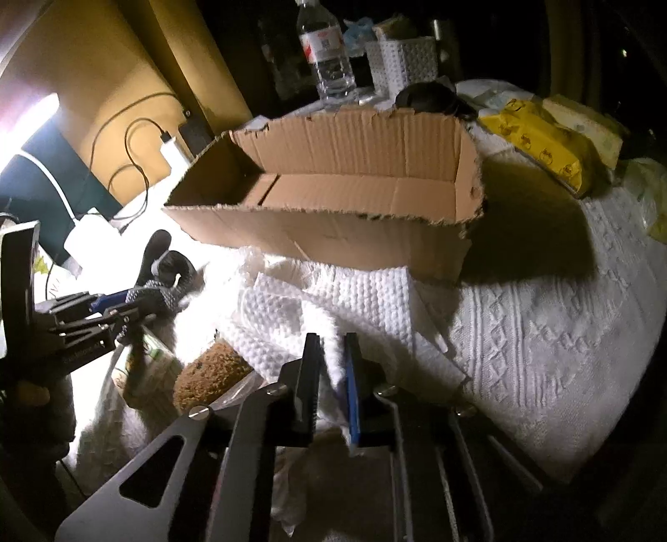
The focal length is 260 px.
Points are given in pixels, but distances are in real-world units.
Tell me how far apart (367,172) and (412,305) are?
15.2 cm

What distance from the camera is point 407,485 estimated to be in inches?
1.60

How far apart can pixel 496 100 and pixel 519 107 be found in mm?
94

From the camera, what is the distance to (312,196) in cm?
24.4

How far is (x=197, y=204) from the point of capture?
0.243m

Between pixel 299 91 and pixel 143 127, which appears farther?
pixel 299 91

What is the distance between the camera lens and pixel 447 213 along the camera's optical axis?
19.3 cm

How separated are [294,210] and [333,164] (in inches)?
5.32

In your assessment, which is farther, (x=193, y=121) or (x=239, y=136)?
(x=193, y=121)

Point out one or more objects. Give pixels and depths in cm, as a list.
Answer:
- white waffle-textured cloth (333, 300): 15.6 cm
- open brown cardboard box (354, 195): 23.1 cm
- white knitted cloth (542, 333): 12.4 cm

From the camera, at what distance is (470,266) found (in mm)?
166

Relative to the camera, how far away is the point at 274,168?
0.907 ft

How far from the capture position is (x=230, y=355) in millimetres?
131

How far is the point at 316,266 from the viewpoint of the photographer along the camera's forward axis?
0.656 ft

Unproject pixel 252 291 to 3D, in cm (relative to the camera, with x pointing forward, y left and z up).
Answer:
(14.8, 4.7, -1.1)

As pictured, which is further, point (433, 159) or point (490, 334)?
point (433, 159)

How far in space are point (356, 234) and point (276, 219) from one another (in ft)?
0.163

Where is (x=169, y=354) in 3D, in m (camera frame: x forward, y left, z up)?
(0.172, 0.131, -0.067)
